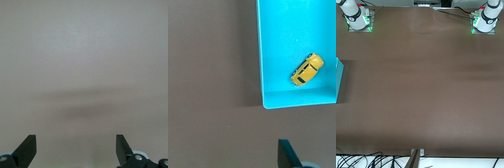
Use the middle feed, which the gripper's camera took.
- the car at x=307, y=69 span across: 49 millimetres.
- real length of the car at x=307, y=69: 105 millimetres.
- the car at x=307, y=69 camera range: 540 millimetres.
